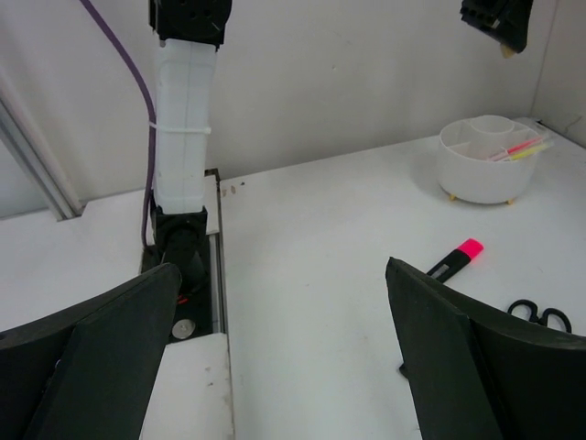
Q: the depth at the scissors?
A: 0.434 meters
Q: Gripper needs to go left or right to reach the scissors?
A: right
